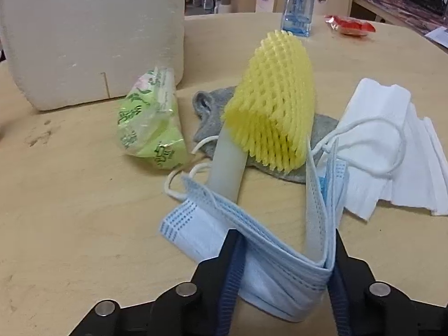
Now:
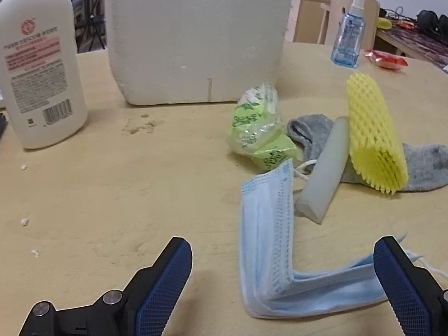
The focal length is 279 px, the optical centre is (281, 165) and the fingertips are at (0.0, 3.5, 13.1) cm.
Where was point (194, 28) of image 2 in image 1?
[76, 20]
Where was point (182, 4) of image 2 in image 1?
out of view
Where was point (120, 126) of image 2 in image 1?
[23, 138]
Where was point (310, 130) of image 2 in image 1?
[214, 102]
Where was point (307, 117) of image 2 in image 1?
[222, 90]
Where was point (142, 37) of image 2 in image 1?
[30, 41]
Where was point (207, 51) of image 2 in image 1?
[94, 43]
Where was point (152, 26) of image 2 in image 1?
[36, 28]
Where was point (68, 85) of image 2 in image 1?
out of view
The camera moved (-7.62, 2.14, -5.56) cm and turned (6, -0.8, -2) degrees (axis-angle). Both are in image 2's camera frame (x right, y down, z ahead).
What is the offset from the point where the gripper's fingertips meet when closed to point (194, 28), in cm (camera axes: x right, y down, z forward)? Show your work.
In image 1: (76, 20)
Lens distortion: too large to triangulate
Depth ≈ 21.6 cm
Right of the camera ≈ -7.7 cm
Down from the camera ≈ -12.1 cm
Offset = (right, down, depth) - fingertips = (-7.7, -12.1, 21.6) - (0.0, 3.5, 13.1) = (-7.7, -15.6, 8.5) cm
Would the fingertips close on that exact spot? no
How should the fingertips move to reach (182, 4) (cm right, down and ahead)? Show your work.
In image 1: out of view, so can't triangulate
Depth ≈ 19.7 cm
Right of the camera ≈ -8.5 cm
Down from the camera ≈ -13.7 cm
Offset = (right, down, depth) - fingertips = (-8.5, -13.7, 19.7) - (0.0, 3.5, 13.1) = (-8.5, -17.2, 6.6) cm
Would the fingertips close on that exact spot? no
